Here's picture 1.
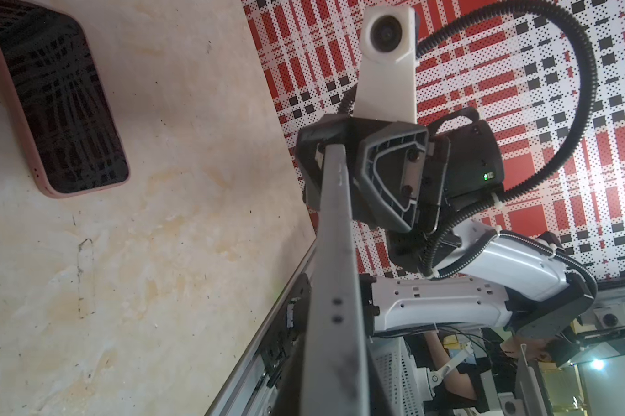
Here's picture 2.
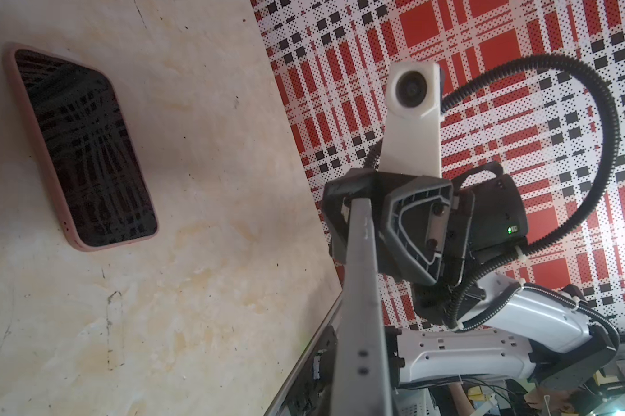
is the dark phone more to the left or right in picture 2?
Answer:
left
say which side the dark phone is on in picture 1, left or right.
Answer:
left
